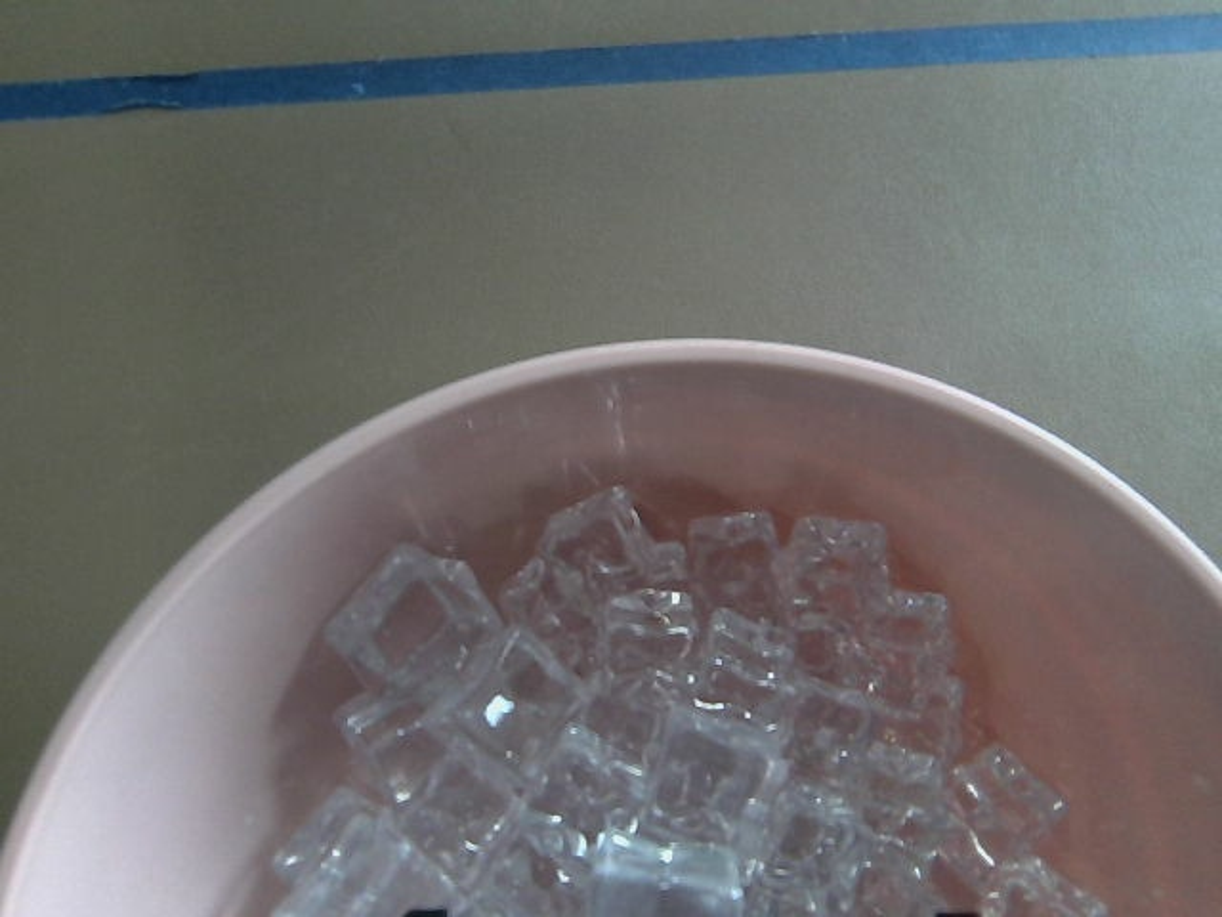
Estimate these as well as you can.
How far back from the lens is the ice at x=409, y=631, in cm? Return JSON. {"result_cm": 18.1}
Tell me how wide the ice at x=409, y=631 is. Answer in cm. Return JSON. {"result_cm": 3.2}
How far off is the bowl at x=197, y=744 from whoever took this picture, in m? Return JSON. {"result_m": 0.153}
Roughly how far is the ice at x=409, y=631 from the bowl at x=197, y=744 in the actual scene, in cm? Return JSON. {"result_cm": 4.4}
